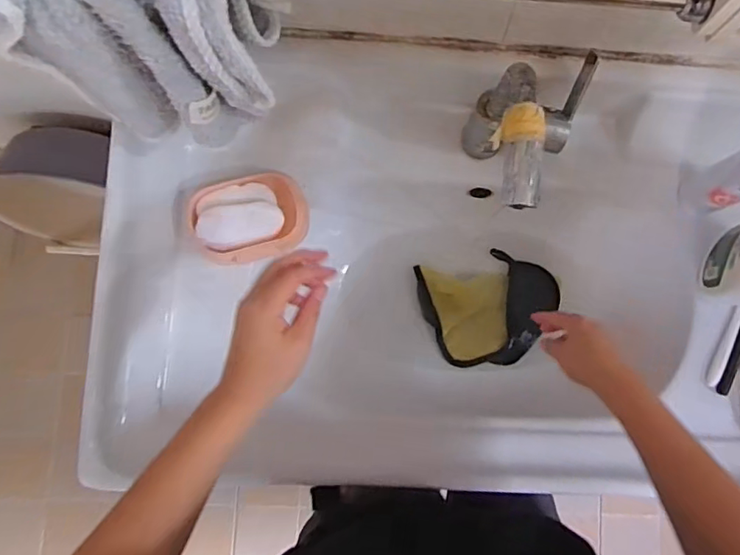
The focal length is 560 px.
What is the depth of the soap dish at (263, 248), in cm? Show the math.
Edge pixels: (186, 217), (309, 217)
Actual size ≈ 13.8 cm
Apparent size = 309 − 186 = 123 px
Depth = focal length × actual size ÷ apparent size = 560 × 13.8 ÷ 123 = 62.8 cm
